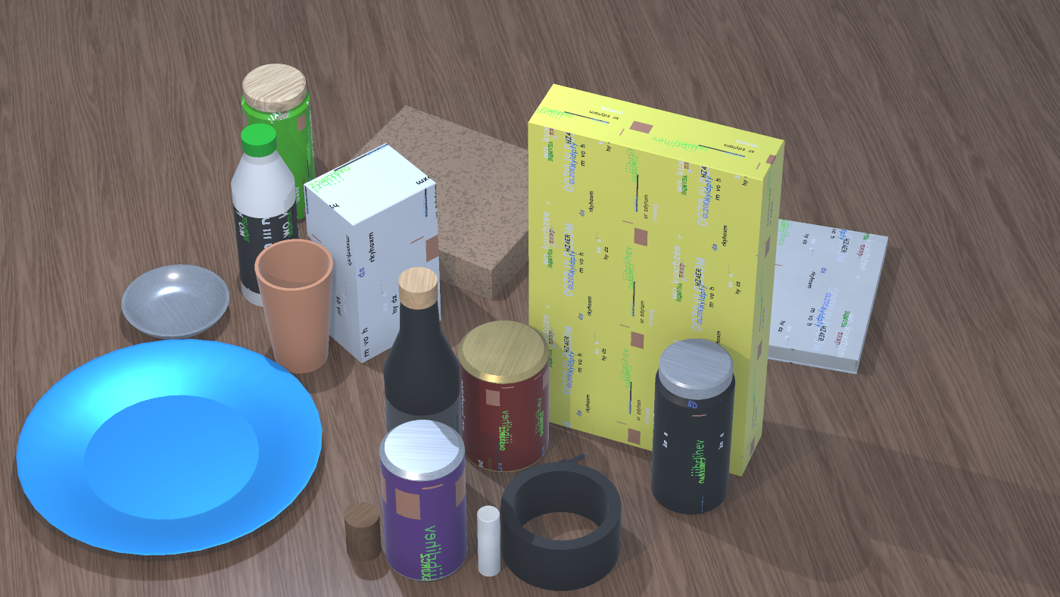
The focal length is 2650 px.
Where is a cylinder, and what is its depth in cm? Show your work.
Location: (363, 532)
Edges: (361, 502), (364, 561)
Size in pixels = sqrt((364 - 361)^2 + (561 - 502)^2) = 59 px
Real size: about 4.8 cm
Distance from the camera = focal length * real size / size in pixels = 2650 * 4.8 / 59 = 215.6 cm
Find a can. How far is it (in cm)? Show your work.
Location: (504, 395)
Edges: (503, 320), (503, 471)
Size in pixels = 471 - 320 = 151 px
Real size: about 12.6 cm
Distance from the camera = focal length * real size / size in pixels = 2650 * 12.6 / 151 = 221.1 cm
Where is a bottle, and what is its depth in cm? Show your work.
Location: (261, 203)
Edges: (234, 217), (297, 211)
Size in pixels = sqrt((297 - 234)^2 + (217 - 211)^2) = 63 px
Real size: about 5.5 cm
Distance from the camera = focal length * real size / size in pixels = 2650 * 5.5 / 63 = 231.3 cm
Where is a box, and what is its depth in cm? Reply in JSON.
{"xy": [372, 242], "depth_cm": 221.3}
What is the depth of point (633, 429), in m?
2.20
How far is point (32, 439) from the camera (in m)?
2.20
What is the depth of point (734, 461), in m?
2.18
